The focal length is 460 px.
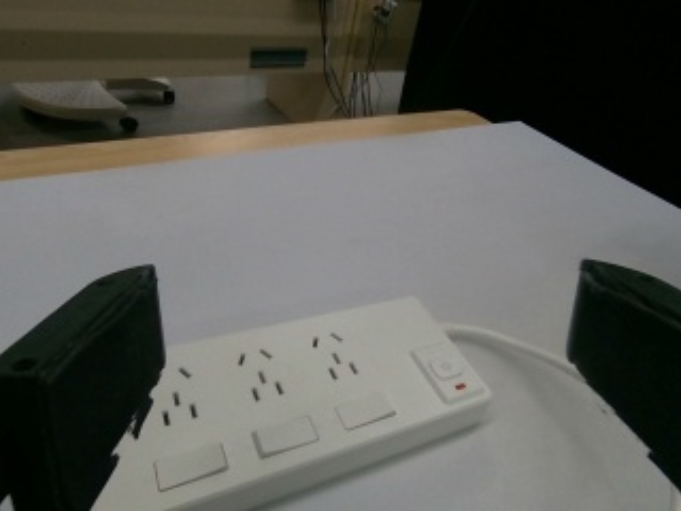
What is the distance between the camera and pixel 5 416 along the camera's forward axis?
0.06m

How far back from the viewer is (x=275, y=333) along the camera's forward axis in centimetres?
26.7

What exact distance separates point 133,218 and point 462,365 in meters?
0.27

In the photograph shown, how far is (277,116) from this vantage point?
1968 mm

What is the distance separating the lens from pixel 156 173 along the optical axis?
0.42 meters

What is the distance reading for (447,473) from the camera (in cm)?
24.5

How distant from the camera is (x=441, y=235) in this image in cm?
42.7

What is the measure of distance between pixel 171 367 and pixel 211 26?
137.2cm

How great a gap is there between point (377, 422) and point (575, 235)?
33.7 cm

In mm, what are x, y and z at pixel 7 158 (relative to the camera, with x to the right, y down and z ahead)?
(-322, -94, 429)

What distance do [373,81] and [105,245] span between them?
1.56m

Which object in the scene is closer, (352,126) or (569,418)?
(569,418)

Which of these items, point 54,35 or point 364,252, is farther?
point 54,35

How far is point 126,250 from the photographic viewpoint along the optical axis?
1.097 ft

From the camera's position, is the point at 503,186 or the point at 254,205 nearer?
the point at 254,205

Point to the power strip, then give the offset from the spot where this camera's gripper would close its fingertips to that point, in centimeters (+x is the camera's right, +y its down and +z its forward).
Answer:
(292, 409), offset (-2.8, 6.9, 11.6)

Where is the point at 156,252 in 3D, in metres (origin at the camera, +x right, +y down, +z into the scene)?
(-0.138, -0.002, 0.339)

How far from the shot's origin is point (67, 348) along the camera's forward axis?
0.204 feet
